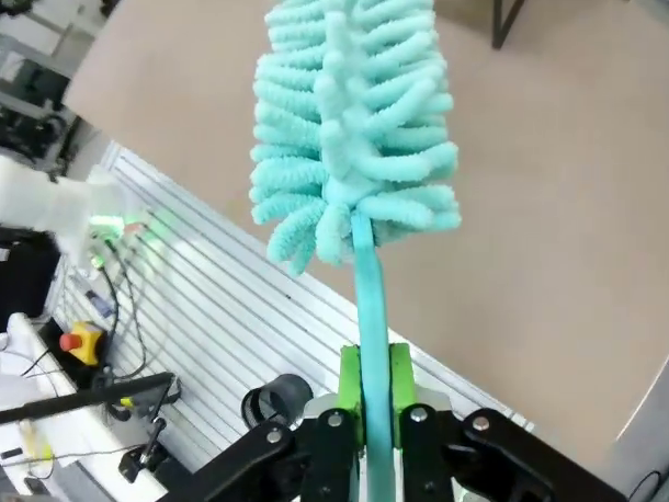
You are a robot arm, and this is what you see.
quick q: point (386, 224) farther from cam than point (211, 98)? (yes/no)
no
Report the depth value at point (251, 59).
around 53.8 cm
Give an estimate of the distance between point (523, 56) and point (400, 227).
around 41.2 cm
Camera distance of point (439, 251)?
around 43.8 cm
